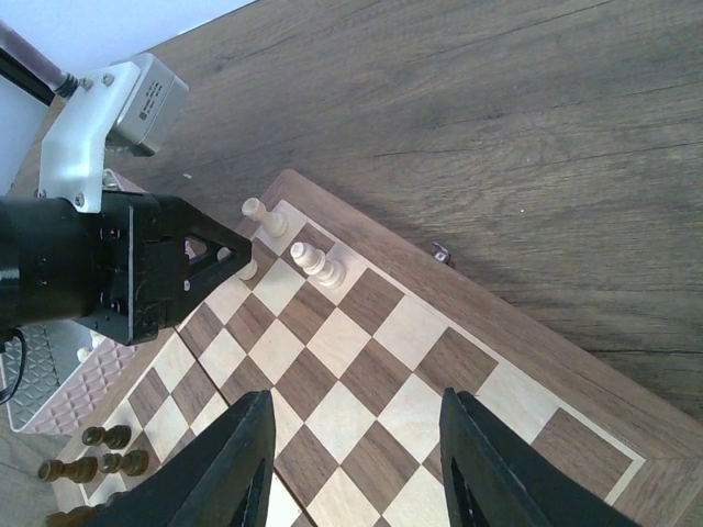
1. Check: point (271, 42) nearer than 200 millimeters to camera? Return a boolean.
False
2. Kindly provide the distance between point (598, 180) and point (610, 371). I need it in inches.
4.4 inches
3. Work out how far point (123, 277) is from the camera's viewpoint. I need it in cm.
18.3 centimeters
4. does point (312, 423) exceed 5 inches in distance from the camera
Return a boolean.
True
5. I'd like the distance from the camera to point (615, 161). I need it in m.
0.237 meters
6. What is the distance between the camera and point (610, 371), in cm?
17.9 centimeters
